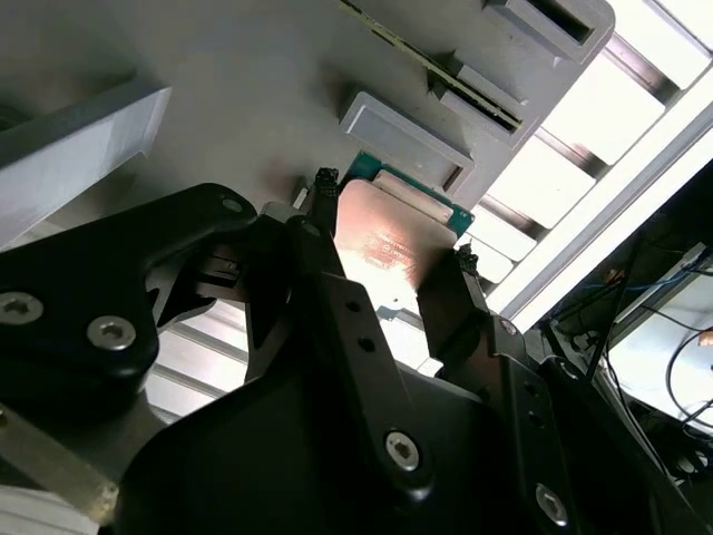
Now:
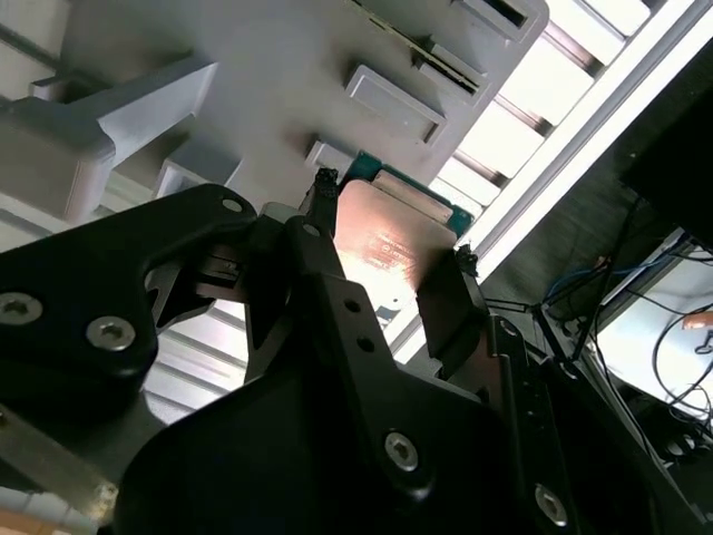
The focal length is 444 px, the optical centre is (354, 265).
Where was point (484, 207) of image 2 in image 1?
[514, 263]
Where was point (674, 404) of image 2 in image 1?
[688, 421]
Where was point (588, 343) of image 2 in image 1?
[600, 360]
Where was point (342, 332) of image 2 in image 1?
on the gripper
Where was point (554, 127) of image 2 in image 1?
[609, 167]
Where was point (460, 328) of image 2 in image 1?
on the gripper
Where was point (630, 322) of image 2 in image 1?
[643, 339]
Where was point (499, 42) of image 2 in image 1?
[546, 60]
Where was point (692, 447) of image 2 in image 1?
[705, 464]
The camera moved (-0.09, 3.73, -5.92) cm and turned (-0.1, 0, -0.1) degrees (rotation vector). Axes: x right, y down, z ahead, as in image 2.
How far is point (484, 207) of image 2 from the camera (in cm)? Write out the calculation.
Same point in image 1: (514, 263)
Lens distortion: small
With the camera's turn undone = (514, 263) rotated by (0.1, 0, 0.1) degrees = (514, 263)
Shift in y = 263 - 207 = 56 px
Pixels from centre = 263 - 265 = -2 px
Depth = (focal length * move down - pixels from centre * move ahead) / shift = (444 * 3.73 - (-2) * (-5.92)) / 56 = (1656.12 - 11.84) / 56 = 1644.28 / 56 = 29.4 cm
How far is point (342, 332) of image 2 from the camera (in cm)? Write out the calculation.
Same point in image 1: it moves with the camera, so can't triangulate
Depth ≈ 7.8 cm
